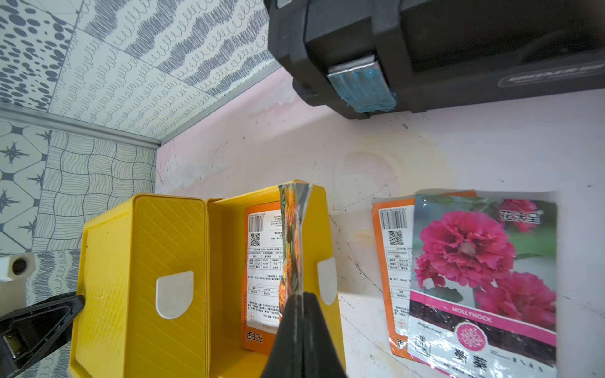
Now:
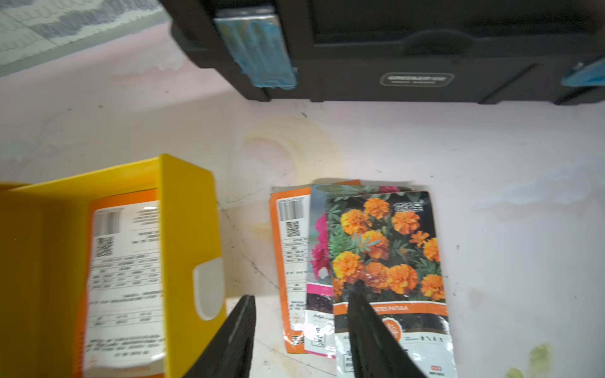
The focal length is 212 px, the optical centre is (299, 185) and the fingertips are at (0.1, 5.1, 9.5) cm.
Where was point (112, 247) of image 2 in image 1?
[259, 240]
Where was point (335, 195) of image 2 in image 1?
[443, 206]
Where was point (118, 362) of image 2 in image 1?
[265, 321]
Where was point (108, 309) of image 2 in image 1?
[258, 283]
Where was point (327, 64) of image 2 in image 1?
[427, 85]
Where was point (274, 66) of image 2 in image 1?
[375, 96]
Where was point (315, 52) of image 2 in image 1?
[416, 79]
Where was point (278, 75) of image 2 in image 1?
[378, 101]
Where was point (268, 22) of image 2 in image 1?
[370, 68]
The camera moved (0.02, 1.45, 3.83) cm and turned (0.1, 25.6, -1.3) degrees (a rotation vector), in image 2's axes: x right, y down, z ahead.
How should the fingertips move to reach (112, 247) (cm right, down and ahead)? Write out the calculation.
Match in image 1: (259, 240)
Lens distortion: small
Without the rotation = (259, 240) rotated by (-0.1, -25.6, 1.3) degrees = (142, 250)
Shift in x = 142 − 112 = 30 px
Pixels from centre = 142 − 299 = -157 px
Depth = (focal length × move right − pixels from centre × move ahead) / shift = (212 × 0.02 − (-157) × 3.83) / 30 = (4.24 − (-601.31)) / 30 = 605.55 / 30 = 20.2 cm
Right of the camera ≈ -17.9 cm
Down from the camera ≈ 5.5 cm
From the fingertips = (right, down, depth) − fingertips = (-17.9, 5.5, 20.2) − (0.1, 5.1, 9.5) = (-18.0, 0.4, 10.7) cm
Between the fingers? no
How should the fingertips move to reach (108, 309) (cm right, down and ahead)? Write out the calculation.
Match in image 1: (258, 283)
Lens distortion: small
Without the rotation = (258, 283) rotated by (-0.1, -25.6, 1.3) degrees = (139, 303)
Shift in x = 139 − 108 = 31 px
Pixels from centre = 139 − 299 = -160 px
Depth = (focal length × move right − pixels from centre × move ahead) / shift = (212 × 0.02 − (-160) × 3.83) / 31 = (4.24 − (-612.8)) / 31 = 617.04 / 31 = 19.9 cm
Right of the camera ≈ -18.0 cm
Down from the camera ≈ 10.9 cm
From the fingertips = (right, down, depth) − fingertips = (-18.0, 10.9, 19.9) − (0.1, 5.1, 9.5) = (-18.1, 5.8, 10.4) cm
Between the fingers? no
